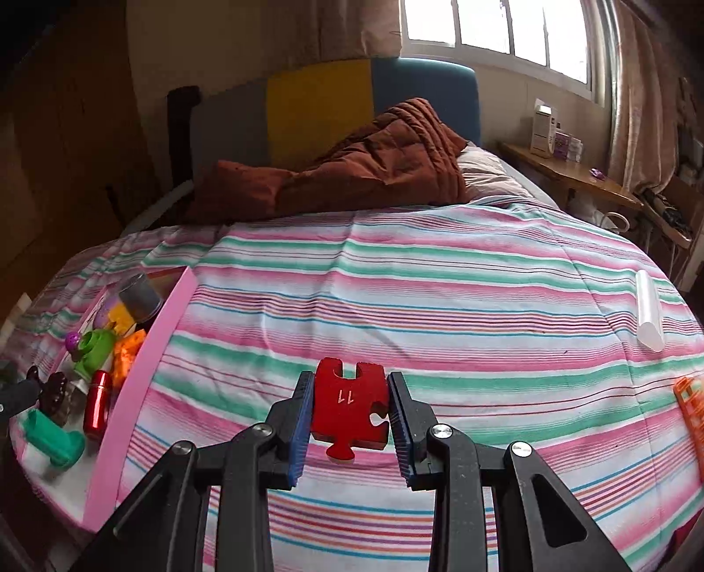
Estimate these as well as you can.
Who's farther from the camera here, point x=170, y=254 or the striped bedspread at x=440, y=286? point x=170, y=254
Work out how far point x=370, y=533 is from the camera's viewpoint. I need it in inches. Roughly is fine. around 5 inches
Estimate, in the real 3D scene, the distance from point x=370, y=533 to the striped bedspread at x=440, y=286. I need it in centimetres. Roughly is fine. around 23 centimetres
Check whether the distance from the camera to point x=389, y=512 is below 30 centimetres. yep
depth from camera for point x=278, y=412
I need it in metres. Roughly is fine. around 0.09 metres
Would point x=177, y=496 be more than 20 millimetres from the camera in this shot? yep
